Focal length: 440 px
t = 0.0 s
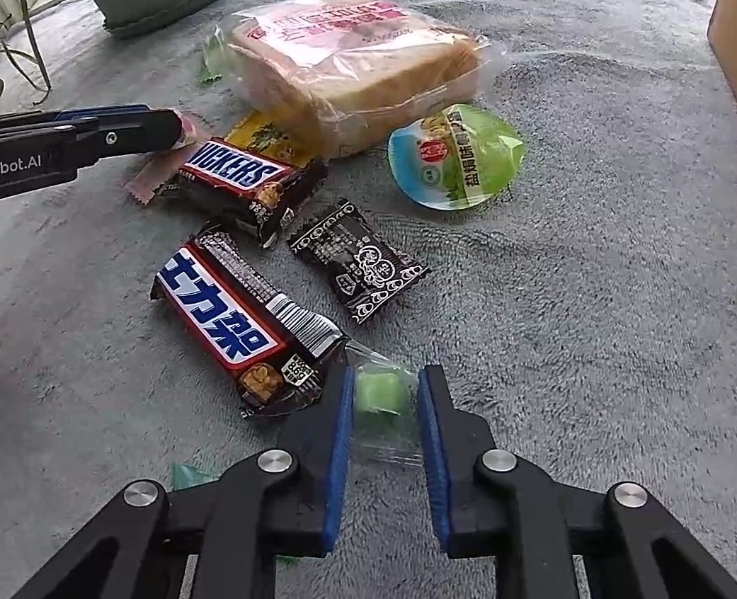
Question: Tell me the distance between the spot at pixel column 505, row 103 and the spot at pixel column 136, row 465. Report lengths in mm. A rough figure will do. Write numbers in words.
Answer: two hundred seven millimetres

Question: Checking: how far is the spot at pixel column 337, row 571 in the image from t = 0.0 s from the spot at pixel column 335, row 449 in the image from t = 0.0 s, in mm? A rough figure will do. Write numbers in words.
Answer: fifty-two millimetres

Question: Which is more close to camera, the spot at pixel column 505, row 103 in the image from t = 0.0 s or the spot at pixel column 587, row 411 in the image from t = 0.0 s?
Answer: the spot at pixel column 587, row 411 in the image from t = 0.0 s

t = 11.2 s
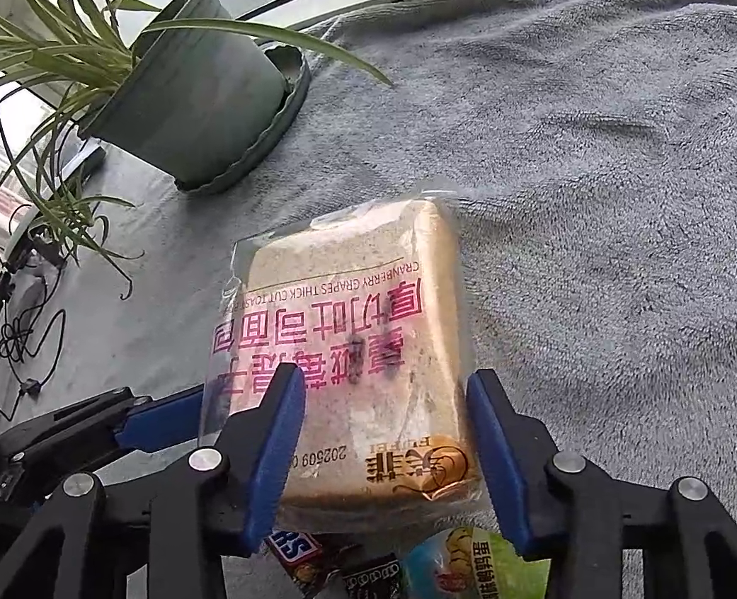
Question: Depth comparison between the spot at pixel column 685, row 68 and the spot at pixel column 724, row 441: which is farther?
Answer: the spot at pixel column 685, row 68

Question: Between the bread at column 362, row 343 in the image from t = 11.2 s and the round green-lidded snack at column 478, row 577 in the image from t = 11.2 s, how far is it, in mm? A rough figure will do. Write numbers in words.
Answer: eighty millimetres

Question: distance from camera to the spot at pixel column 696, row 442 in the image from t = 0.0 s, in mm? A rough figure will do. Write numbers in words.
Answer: one hundred three millimetres

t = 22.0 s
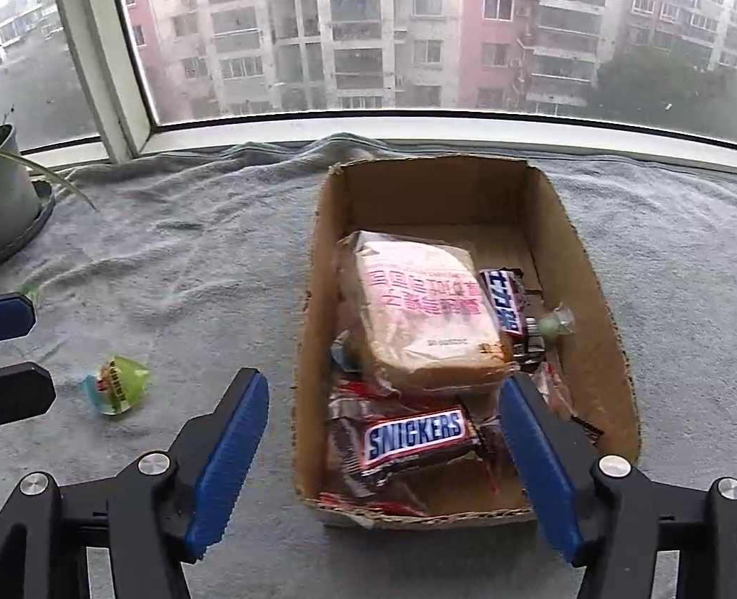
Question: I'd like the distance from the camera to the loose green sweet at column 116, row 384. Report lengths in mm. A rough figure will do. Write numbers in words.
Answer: two hundred fifty-eight millimetres

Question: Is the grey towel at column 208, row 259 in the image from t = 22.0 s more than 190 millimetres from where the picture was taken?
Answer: yes

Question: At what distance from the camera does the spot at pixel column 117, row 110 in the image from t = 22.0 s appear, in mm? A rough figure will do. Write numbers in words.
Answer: four hundred eight millimetres

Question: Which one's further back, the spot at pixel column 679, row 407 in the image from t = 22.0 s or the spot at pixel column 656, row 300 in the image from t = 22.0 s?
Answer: the spot at pixel column 656, row 300 in the image from t = 22.0 s

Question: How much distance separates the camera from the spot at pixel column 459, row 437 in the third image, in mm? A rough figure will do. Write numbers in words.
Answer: two hundred one millimetres

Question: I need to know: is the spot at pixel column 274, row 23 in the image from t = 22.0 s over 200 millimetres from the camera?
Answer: yes

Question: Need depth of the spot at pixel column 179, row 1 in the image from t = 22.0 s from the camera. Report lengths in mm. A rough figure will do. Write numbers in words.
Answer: three hundred fifty millimetres

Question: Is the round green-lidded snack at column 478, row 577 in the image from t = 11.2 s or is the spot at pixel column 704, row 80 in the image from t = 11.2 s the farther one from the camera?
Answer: the spot at pixel column 704, row 80 in the image from t = 11.2 s

